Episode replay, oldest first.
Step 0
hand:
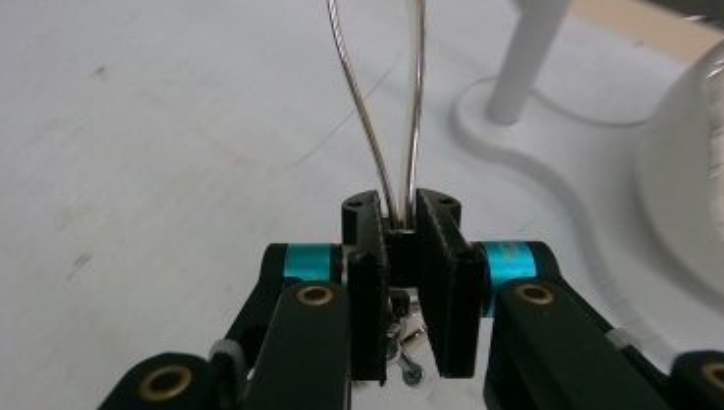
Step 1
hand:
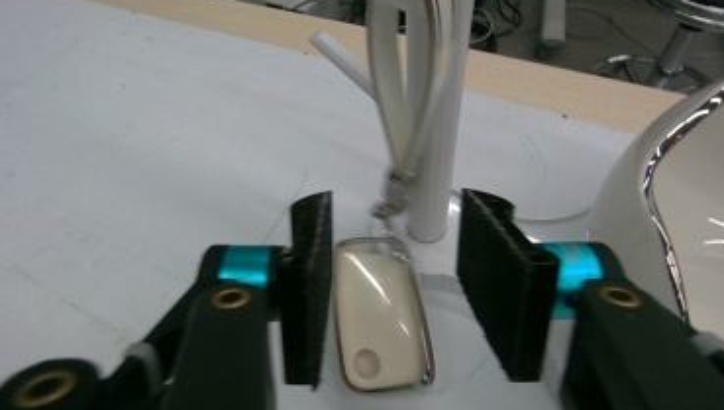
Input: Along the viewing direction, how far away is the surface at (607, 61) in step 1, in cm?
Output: Depth: 147.6 centimeters.
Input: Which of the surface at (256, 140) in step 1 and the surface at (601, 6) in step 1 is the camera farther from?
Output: The surface at (601, 6) in step 1 is deeper.
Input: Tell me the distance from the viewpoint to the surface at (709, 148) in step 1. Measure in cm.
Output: 15.1 centimeters, roughly.
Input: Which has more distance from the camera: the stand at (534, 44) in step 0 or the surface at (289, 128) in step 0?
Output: The surface at (289, 128) in step 0 is deeper.
